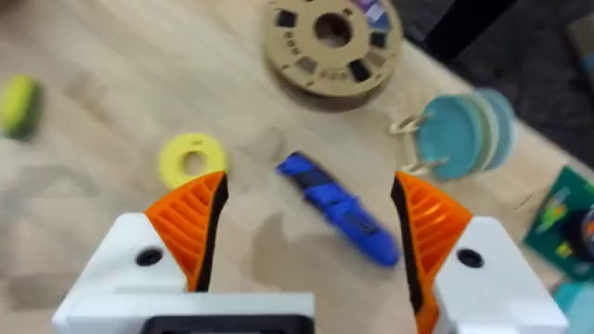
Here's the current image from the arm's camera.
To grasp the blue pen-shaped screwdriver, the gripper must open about 5.0 cm.
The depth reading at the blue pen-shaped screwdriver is 45.5 cm.
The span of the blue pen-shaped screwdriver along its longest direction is 20.4 cm.
